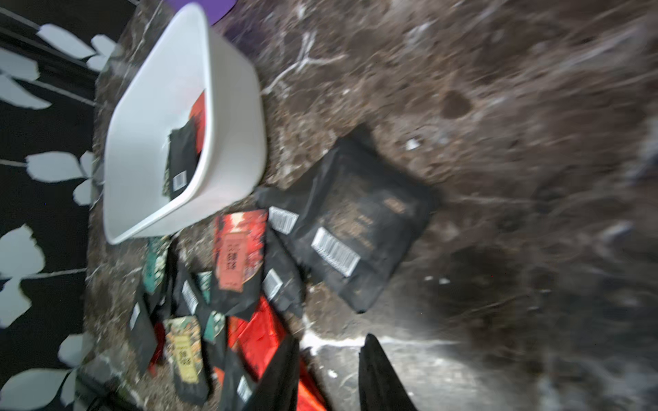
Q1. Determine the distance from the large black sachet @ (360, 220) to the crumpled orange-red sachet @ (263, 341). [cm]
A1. 12.1

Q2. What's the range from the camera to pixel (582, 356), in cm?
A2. 9.8

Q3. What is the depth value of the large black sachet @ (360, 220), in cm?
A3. 15.4

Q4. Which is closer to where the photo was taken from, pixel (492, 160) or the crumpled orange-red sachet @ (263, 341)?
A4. pixel (492, 160)

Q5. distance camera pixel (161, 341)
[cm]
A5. 30.0

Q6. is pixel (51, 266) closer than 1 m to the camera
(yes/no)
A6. Yes

